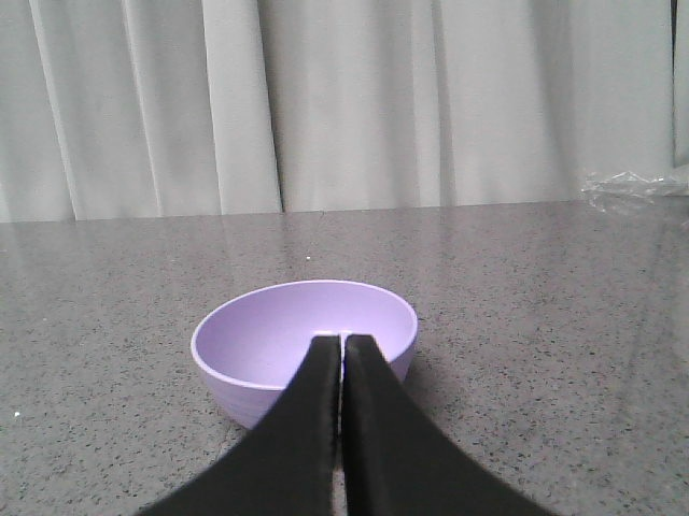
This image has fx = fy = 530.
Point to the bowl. 270,332
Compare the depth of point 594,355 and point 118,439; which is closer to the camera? point 118,439
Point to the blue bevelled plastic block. blue bevelled plastic block not visible
